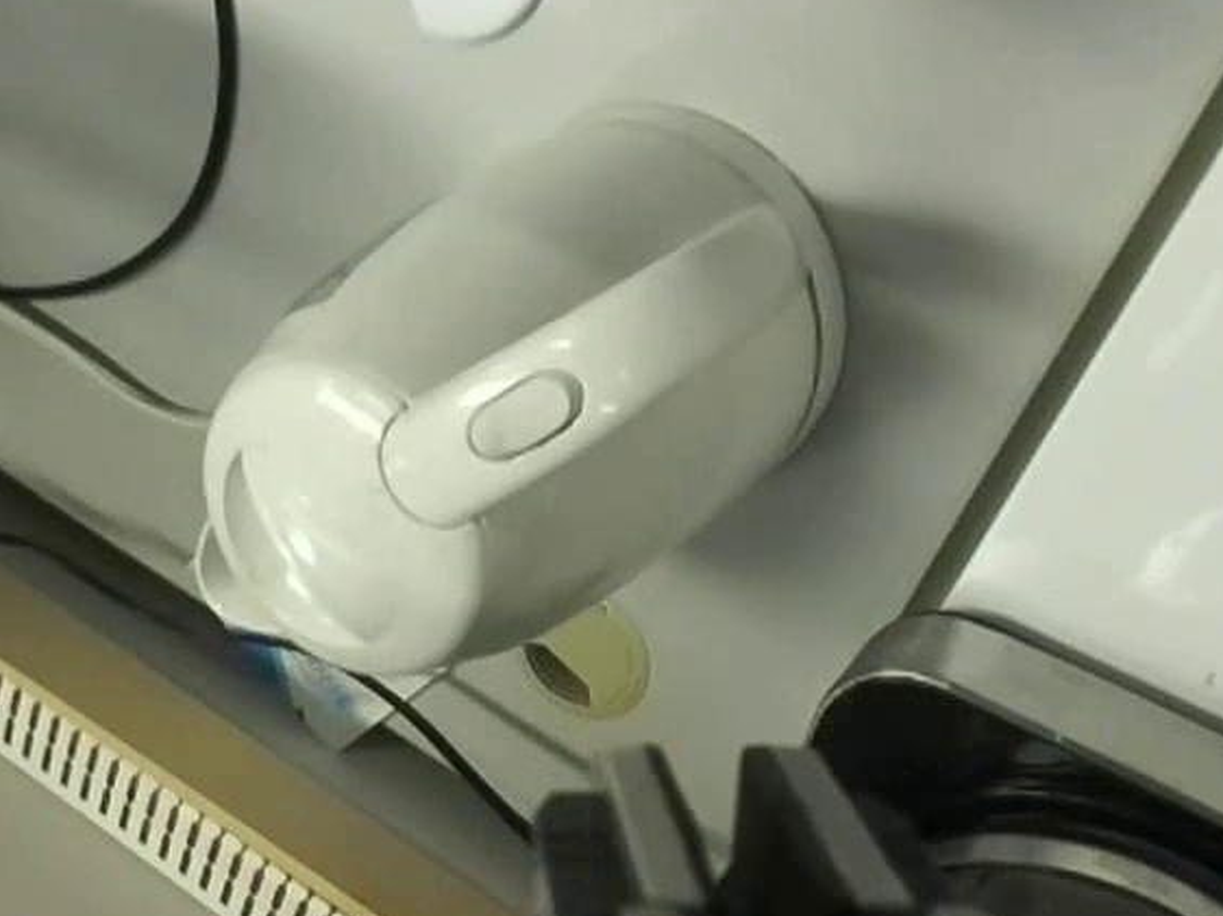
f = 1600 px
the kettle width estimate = 0.134 m
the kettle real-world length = 0.259 m
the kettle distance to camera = 0.430 m
